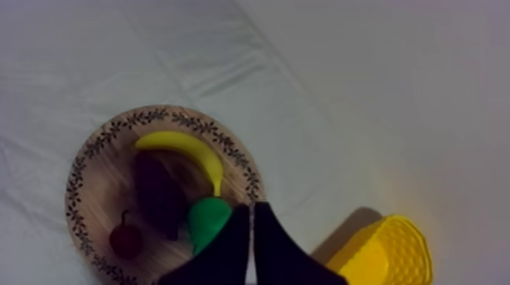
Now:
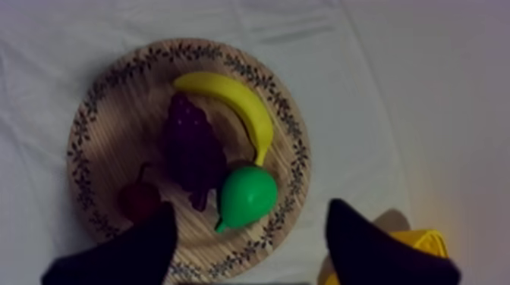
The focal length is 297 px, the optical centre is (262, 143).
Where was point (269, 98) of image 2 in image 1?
[214, 140]
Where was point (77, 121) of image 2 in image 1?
[68, 189]
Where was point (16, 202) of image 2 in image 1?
[33, 259]
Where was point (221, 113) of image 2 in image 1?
[178, 160]
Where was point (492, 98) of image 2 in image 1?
[415, 81]
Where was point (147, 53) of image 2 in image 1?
[111, 126]
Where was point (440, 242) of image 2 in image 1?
[410, 225]
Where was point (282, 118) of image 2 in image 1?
[229, 153]
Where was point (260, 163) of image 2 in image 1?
[218, 193]
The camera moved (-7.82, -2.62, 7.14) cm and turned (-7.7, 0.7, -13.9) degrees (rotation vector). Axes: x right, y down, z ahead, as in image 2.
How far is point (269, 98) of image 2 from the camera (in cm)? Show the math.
In image 1: (214, 140)
Lens distortion: small
Corrected for the turn = (214, 140) rotated by (7.7, -0.7, 13.9) degrees = (217, 88)
Shift in x = 217 - 269 = -52 px
Pixels from centre = 217 - 262 = -45 px
Depth = (focal length · move right - pixels from centre · move ahead) / shift = (297 · (-7.82) - (-45) · 7.14) / (-52) = (-2322.54 - (-321.3)) / (-52) = -2001.24 / (-52) = 38.5 cm
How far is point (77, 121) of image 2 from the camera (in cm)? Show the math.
In image 1: (68, 189)
Lens distortion: too large to triangulate
Depth ≈ 28.5 cm
